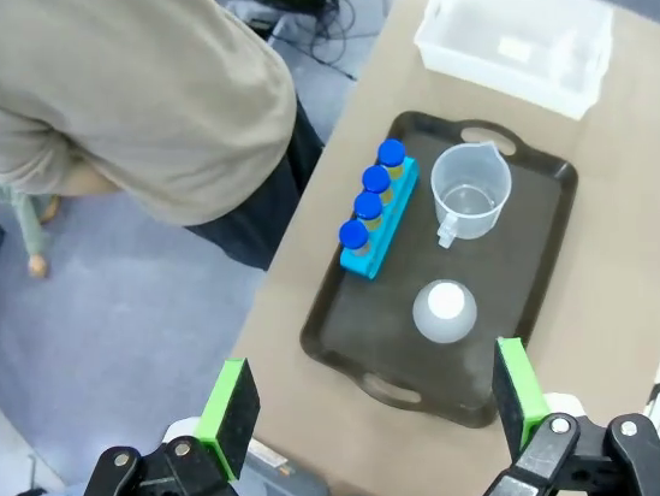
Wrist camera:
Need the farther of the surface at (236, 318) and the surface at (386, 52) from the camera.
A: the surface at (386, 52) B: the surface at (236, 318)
B: the surface at (236, 318)
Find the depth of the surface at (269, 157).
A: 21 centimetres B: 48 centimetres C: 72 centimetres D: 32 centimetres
C: 72 centimetres
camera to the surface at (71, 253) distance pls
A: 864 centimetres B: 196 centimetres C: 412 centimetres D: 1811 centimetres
B: 196 centimetres
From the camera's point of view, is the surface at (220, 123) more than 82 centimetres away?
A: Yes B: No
B: No
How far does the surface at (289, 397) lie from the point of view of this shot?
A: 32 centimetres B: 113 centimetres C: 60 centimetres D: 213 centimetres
C: 60 centimetres
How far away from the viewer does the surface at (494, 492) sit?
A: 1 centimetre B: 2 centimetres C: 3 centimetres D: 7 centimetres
D: 7 centimetres
